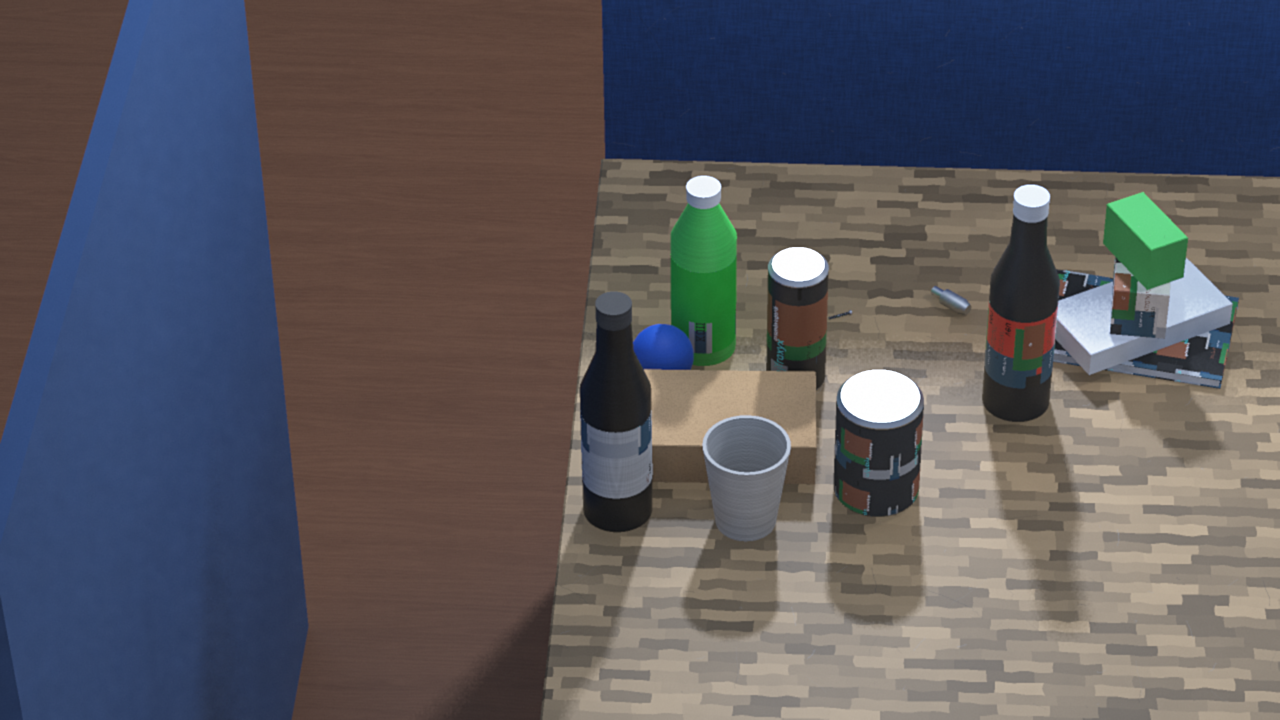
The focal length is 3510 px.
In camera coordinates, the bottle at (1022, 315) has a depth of 9.9 ft.
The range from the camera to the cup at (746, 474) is 9.6 ft.
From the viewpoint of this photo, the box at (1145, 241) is 10.1 ft away.
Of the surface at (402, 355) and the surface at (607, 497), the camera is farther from the surface at (402, 355).
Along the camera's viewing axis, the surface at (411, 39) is 15.4 ft out.
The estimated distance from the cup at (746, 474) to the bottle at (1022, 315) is 1.0 ft.
